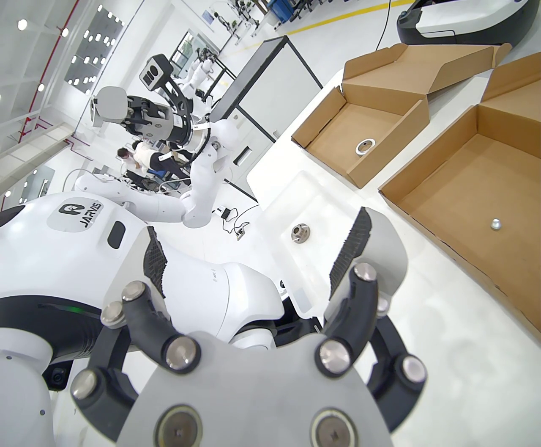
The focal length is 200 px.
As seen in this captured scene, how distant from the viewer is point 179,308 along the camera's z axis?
1.315 feet

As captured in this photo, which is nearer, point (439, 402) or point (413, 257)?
point (439, 402)

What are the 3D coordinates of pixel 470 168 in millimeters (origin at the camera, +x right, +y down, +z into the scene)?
(377, -88, 332)

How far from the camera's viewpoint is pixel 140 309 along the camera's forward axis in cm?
7.0

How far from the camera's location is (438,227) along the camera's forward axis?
1.091ft

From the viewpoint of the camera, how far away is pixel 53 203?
12.48 inches

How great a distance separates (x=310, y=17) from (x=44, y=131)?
6.61 metres

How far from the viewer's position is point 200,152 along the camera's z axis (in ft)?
1.51

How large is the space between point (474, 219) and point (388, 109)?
36.2cm

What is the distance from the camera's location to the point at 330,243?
1.573ft

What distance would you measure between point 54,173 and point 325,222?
23.952 ft

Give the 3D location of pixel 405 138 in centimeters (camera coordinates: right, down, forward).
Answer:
(32.6, -17.7, 43.5)

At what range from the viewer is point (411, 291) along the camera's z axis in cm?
32.8

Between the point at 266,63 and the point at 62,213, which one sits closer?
the point at 62,213

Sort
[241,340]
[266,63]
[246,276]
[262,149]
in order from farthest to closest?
[262,149], [266,63], [246,276], [241,340]

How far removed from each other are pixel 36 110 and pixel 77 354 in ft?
23.71

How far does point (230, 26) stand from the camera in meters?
4.23

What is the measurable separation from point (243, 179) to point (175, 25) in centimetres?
550.8

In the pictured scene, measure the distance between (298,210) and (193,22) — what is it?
5.99m

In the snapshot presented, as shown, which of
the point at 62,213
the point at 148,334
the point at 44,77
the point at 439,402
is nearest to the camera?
the point at 148,334

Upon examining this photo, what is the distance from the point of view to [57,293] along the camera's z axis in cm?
25.5

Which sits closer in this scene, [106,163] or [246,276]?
[246,276]

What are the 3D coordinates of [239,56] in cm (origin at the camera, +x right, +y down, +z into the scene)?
(-43.1, -342.7, 418.4)
